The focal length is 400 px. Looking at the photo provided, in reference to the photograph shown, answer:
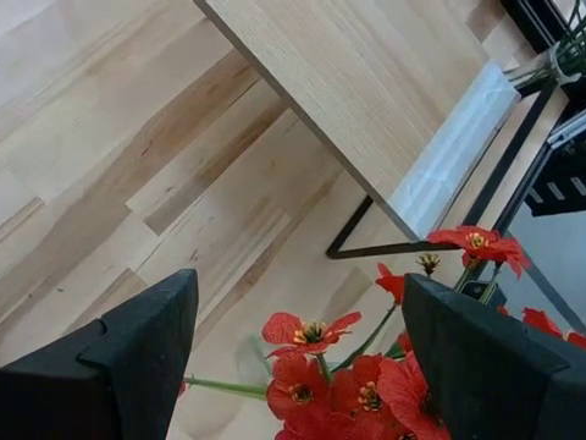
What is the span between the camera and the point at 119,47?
1.224ft

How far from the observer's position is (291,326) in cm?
14.7

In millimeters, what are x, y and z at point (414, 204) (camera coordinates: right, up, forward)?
(95, 12, 317)

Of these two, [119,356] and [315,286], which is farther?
[315,286]

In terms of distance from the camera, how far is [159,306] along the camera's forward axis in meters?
0.078

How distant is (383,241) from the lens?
18.81 inches

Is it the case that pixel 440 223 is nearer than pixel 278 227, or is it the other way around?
pixel 440 223

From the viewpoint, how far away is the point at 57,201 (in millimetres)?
334

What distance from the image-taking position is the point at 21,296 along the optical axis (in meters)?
0.313

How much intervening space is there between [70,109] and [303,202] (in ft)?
0.808

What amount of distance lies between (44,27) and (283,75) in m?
0.242

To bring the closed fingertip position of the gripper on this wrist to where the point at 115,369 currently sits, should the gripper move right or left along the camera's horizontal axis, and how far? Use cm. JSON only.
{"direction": "left", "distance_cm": 3.0}

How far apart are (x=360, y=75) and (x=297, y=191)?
6.25 inches

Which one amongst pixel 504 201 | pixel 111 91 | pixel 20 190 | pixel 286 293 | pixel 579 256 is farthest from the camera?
pixel 579 256

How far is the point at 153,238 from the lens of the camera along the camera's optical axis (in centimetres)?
36.5

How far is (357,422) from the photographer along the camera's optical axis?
15.5 centimetres

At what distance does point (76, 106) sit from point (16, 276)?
15.8 centimetres

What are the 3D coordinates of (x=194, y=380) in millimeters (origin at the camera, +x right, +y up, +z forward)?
(-93, -151, 364)

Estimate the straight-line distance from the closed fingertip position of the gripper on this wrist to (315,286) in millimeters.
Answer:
328

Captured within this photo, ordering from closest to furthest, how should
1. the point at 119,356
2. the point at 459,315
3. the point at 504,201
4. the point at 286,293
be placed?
the point at 119,356
the point at 459,315
the point at 286,293
the point at 504,201

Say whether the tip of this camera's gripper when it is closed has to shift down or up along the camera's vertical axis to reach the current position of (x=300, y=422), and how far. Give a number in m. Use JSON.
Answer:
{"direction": "down", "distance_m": 0.064}

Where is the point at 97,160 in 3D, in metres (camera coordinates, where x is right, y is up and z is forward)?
(-0.180, 0.054, 0.352)

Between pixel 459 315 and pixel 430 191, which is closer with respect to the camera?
pixel 459 315

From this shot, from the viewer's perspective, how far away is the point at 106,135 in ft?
1.176

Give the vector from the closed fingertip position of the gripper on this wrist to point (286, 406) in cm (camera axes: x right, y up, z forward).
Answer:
(-0.7, -5.9, 5.7)

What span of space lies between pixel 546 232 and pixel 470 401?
2148 millimetres

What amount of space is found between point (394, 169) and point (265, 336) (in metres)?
0.206
